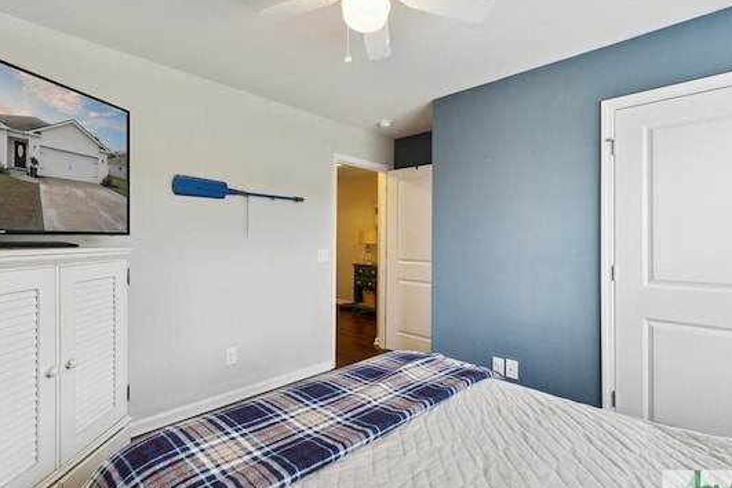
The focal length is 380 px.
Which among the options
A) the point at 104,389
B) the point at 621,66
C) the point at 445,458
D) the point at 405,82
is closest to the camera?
the point at 445,458

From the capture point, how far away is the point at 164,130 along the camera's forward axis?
2496 millimetres

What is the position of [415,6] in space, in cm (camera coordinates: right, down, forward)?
(19, -93, 145)

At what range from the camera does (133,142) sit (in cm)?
234

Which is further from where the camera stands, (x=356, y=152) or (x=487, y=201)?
(x=356, y=152)

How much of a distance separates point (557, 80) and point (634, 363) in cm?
178

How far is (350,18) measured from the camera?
4.30 feet

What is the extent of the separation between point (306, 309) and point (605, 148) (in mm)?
2588

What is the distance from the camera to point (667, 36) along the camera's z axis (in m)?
2.04

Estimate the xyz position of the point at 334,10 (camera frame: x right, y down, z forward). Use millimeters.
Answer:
(-161, -1179, 1866)

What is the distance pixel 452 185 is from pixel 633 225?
1232mm

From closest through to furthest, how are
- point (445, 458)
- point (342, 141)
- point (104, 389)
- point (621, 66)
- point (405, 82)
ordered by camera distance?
point (445, 458), point (104, 389), point (621, 66), point (405, 82), point (342, 141)

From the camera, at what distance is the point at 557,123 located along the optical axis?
2445mm

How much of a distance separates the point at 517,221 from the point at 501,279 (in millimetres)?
429

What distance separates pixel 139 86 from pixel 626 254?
3.13 metres

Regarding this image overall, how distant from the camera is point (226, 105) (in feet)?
9.24

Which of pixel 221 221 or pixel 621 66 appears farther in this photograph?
pixel 221 221

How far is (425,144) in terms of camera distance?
4.01 m

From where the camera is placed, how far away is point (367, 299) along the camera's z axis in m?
6.37

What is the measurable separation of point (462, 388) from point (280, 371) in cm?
206

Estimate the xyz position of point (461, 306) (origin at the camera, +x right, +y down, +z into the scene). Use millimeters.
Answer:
(735, 483, 2938)

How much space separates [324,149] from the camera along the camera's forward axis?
355cm

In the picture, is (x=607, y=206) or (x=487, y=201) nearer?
(x=607, y=206)
